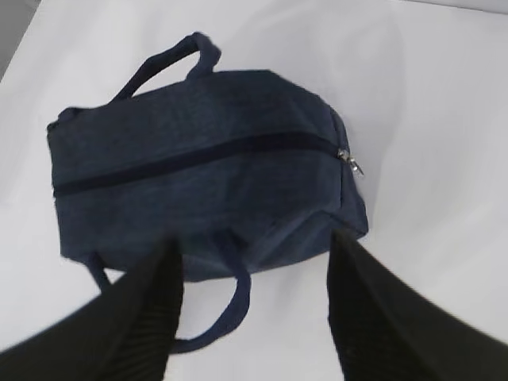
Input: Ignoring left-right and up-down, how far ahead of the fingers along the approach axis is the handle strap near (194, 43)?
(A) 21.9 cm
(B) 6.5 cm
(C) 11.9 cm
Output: A
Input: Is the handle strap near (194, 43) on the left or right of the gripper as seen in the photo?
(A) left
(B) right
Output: A
